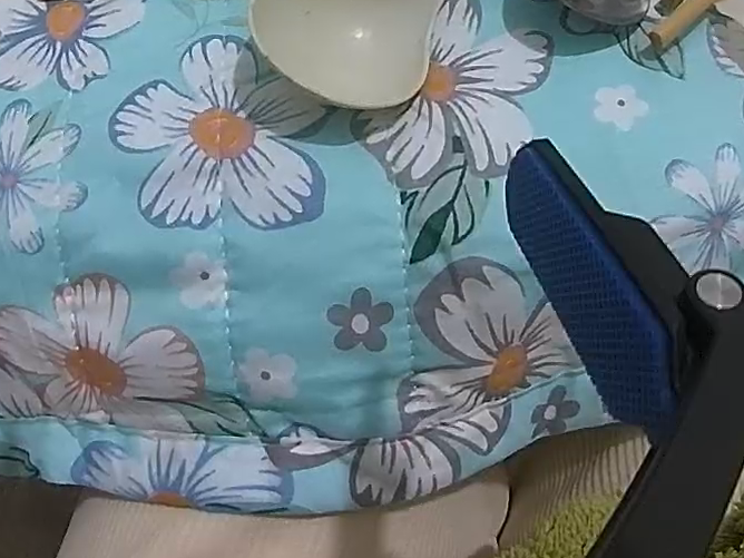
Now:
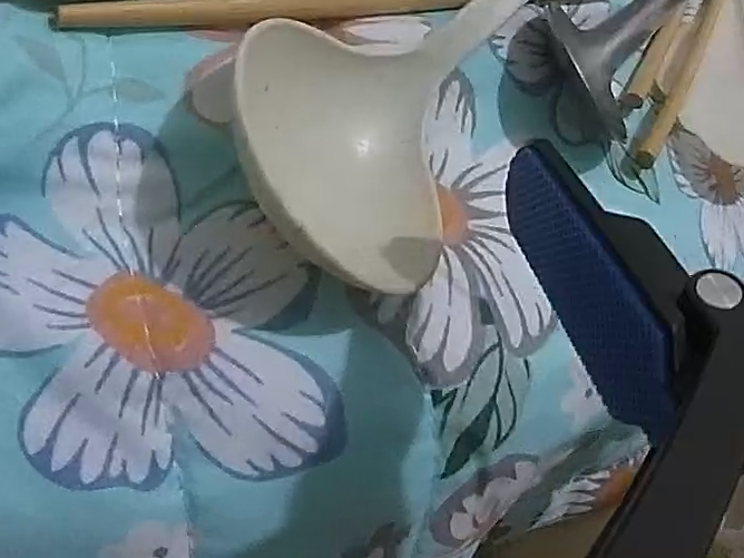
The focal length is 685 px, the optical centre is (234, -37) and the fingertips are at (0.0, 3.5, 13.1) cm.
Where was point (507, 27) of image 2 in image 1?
out of view
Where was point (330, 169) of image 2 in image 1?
[327, 43]
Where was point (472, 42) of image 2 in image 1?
out of view
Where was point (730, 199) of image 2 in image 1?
out of view
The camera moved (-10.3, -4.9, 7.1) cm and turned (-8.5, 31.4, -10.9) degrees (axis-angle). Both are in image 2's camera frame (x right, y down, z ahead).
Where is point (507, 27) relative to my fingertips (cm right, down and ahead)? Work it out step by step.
Match in image 1: out of view, so can't triangulate
Depth by eye ≈ 17.5 cm
Right of the camera ≈ 7.4 cm
Down from the camera ≈ 1.7 cm
From the fingertips = (right, down, depth) - fingertips = (7.4, 1.7, 17.5) - (0.0, 3.5, 13.1) = (7.4, -1.8, 4.4) cm
Is that point where the fingertips would close? no
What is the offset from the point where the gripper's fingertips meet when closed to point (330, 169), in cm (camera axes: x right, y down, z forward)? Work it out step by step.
Match in image 1: (327, 43)
Lens distortion: small
Corrected for the turn = (327, 43) rotated by (8.5, -31.4, 10.9) degrees = (-72, -80)
Disparity in x = -72 - 330 = -402 px
Pixels from centre = -72 - 234 = -306 px
Depth = (focal length * move right - pixels from centre * move ahead) / disparity = (685 * (-10.3) - (-306) * 7.1) / (-402) = (-7055.5 - (-2172.6)) / (-402) = -4882.9 / (-402) = 12.1 cm
Right of the camera ≈ 1.8 cm
Down from the camera ≈ 3.8 cm
From the fingertips = (right, down, depth) - fingertips = (1.8, 3.8, 12.1) - (0.0, 3.5, 13.1) = (1.8, 0.3, -1.0) cm
Is that point where the fingertips would close? yes
